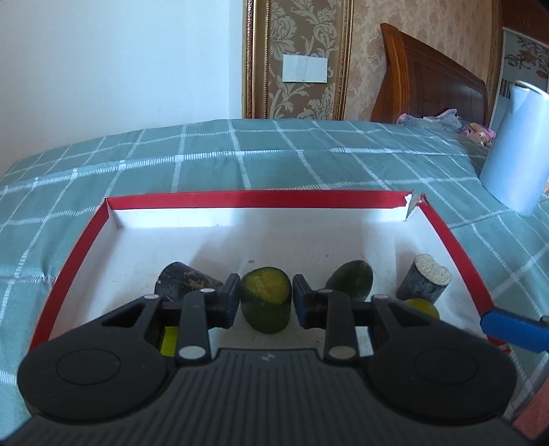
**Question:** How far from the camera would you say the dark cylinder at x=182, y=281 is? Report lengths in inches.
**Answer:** 5.6 inches

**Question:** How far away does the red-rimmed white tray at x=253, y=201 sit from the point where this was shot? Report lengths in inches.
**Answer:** 8.9 inches

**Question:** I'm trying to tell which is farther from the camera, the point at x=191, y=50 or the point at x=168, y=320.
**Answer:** the point at x=191, y=50

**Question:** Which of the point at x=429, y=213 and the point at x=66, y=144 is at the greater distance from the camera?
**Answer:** the point at x=66, y=144

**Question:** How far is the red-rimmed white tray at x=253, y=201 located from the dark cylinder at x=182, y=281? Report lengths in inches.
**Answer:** 4.2 inches

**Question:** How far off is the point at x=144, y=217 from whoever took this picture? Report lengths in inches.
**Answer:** 8.7 inches

